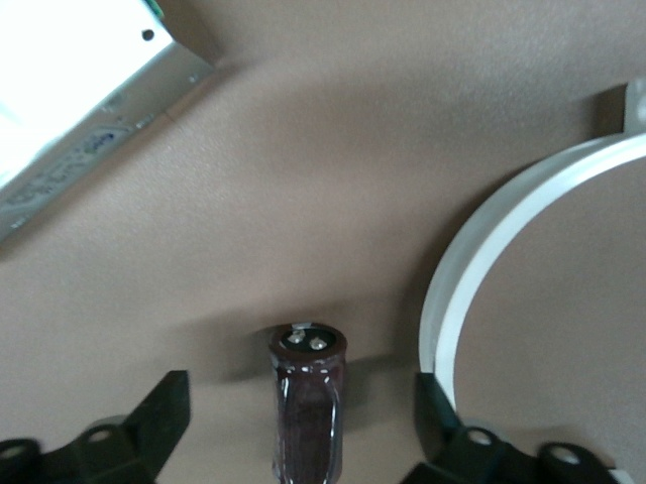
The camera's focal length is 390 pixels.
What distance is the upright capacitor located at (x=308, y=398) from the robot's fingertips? 0.9 in
